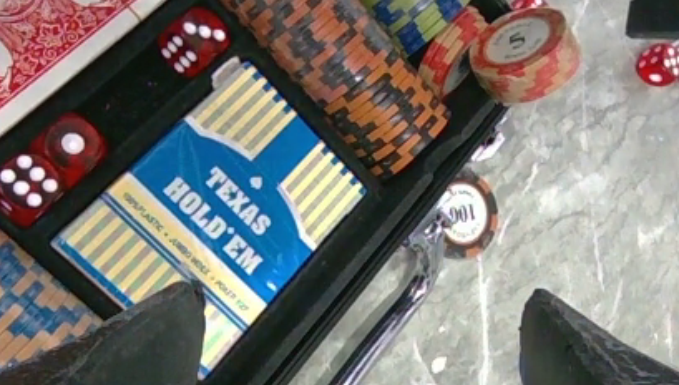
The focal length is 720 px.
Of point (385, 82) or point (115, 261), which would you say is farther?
point (385, 82)

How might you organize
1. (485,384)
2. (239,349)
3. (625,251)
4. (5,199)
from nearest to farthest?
(5,199), (239,349), (485,384), (625,251)

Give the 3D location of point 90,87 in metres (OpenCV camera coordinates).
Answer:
(-0.080, -0.034, 0.239)

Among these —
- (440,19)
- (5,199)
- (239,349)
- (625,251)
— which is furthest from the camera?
(625,251)

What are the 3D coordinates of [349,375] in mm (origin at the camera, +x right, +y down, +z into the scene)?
(4, 74, 286)

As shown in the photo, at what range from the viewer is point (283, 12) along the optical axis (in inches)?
9.79

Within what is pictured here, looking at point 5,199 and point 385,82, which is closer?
point 5,199

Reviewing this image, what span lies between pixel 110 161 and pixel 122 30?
43 millimetres

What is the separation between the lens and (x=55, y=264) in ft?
0.731

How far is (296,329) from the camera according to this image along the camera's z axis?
0.804 feet

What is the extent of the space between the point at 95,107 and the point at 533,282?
211 mm

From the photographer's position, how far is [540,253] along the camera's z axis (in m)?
0.343

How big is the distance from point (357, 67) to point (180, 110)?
0.063 m

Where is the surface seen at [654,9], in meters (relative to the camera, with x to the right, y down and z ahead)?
(0.123, -0.071, 0.272)

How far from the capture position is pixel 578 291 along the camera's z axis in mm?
352

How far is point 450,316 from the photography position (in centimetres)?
31.7

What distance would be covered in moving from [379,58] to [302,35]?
0.093 feet

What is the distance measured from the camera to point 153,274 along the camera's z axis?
0.235 metres

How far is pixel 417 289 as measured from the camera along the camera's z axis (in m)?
0.304

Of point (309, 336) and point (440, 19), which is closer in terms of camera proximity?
point (309, 336)

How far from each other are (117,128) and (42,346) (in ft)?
0.267

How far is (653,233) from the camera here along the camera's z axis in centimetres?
38.0

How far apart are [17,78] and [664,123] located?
32.7cm
